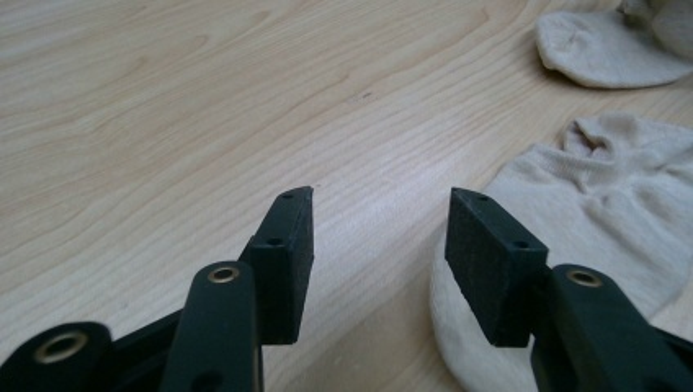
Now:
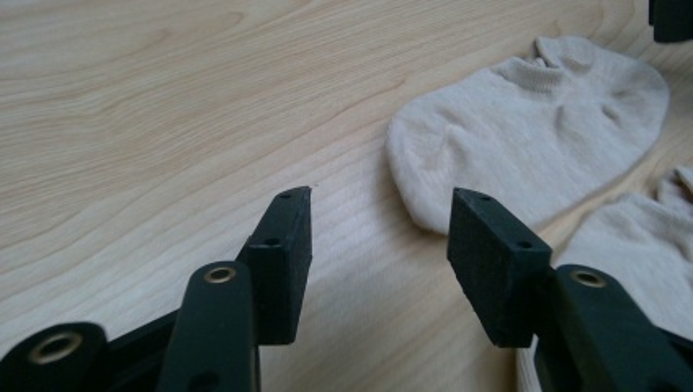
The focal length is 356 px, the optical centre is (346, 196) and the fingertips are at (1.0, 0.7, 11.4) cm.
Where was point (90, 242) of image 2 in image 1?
[95, 231]
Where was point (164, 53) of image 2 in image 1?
[143, 76]
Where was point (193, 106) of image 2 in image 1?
[170, 117]
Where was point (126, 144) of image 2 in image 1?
[118, 153]
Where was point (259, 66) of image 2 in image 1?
[223, 78]
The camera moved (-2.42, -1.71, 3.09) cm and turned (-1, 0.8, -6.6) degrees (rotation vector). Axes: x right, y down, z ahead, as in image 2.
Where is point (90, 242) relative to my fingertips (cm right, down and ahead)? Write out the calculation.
Same point in image 1: (95, 231)
Lens distortion: small
Corrected for the turn = (95, 231) rotated by (1, -0.8, 6.6) degrees = (86, 195)
Shift in y = 195 − 242 = -47 px
Pixels from centre = 195 − 196 = -1 px
Depth = (focal length × move down − pixels from centre × move ahead) ÷ shift = (356 × (-1.71) − (-1) × 3.09) ÷ (-47) = (-608.76 − (-3.09)) ÷ (-47) = -605.67 ÷ (-47) = 12.9 cm
Right of the camera = (x − centre x) × depth ÷ focal length = (90 − 346) × 12.9 ÷ 356 = -9.3 cm
Down from the camera = (y − centre y) × depth ÷ focal length = (242 − 196) × 12.9 ÷ 356 = 1.7 cm
Offset = (right, down, depth) − fingertips = (-9.3, 1.7, 12.9) − (1.0, 0.7, 11.4) = (-10.3, 1.0, 1.5) cm
Would closing now pinch that exact spot? no
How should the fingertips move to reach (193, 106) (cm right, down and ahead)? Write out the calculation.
Same point in image 1: (170, 117)
Lens distortion: small
Corrected for the turn = (170, 117) rotated by (1, -0.8, 6.6) degrees = (174, 90)
Shift in x = 174 − 193 = -19 px
Pixels from centre = 174 − 346 = -172 px
Depth = (focal length × move right − pixels from centre × move ahead) ÷ shift = (356 × (-2.42) − (-172) × 3.09) ÷ (-19) = (-861.52 − (-531.48)) ÷ (-19) = -330.04 ÷ (-19) = 17.4 cm
Right of the camera = (x − centre x) × depth ÷ focal length = (193 − 346) × 17.4 ÷ 356 = -7.5 cm
Down from the camera = (y − centre y) × depth ÷ focal length = (106 − 196) × 17.4 ÷ 356 = -4.4 cm
Offset = (right, down, depth) − fingertips = (-7.5, -4.4, 17.4) − (1.0, 0.7, 11.4) = (-8.5, -5.1, 6.0) cm
Would closing now pinch that exact spot? no
